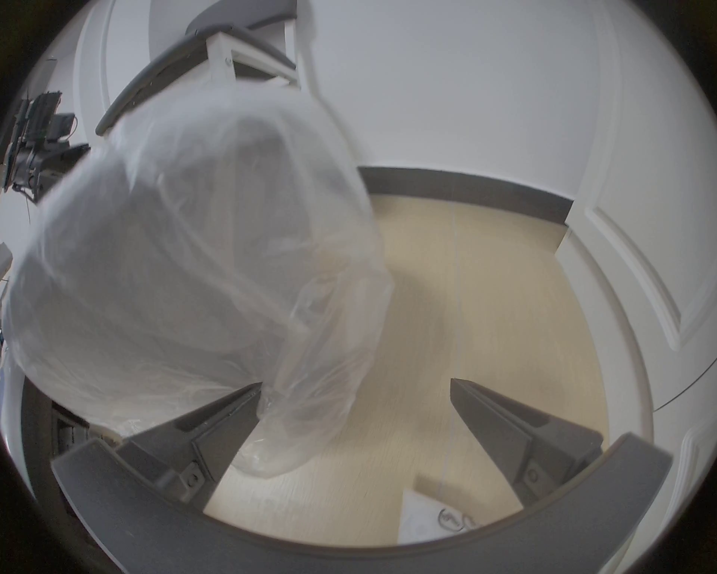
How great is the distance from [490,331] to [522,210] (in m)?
0.502

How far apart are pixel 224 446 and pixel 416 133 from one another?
662 millimetres

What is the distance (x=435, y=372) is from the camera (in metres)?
0.216

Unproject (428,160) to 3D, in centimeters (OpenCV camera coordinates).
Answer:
(20.6, -37.4, 48.5)

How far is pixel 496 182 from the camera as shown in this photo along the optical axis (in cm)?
45.1

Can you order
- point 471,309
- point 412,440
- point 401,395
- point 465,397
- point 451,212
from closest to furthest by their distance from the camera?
1. point 465,397
2. point 412,440
3. point 401,395
4. point 471,309
5. point 451,212

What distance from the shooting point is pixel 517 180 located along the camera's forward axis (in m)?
0.419

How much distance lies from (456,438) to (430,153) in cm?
63.8

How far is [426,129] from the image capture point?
0.424 m

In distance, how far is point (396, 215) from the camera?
500 millimetres

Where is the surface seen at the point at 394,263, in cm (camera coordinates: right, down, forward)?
(6.8, -4.7, 36.1)

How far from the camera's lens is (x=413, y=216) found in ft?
1.593

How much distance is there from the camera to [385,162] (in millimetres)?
532

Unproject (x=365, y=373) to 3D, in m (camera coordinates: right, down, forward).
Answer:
(0.009, 0.104, 0.224)

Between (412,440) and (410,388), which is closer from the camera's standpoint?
(412,440)

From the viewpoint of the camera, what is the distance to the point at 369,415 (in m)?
0.190

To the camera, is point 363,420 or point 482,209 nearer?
point 363,420

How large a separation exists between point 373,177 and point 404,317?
19.62 inches

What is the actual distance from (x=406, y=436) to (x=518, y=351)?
0.192 m

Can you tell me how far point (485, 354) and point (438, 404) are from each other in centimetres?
9.4

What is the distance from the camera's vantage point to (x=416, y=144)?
463 millimetres

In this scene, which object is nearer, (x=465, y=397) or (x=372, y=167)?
(x=465, y=397)

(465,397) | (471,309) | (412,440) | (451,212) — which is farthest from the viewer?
(451,212)
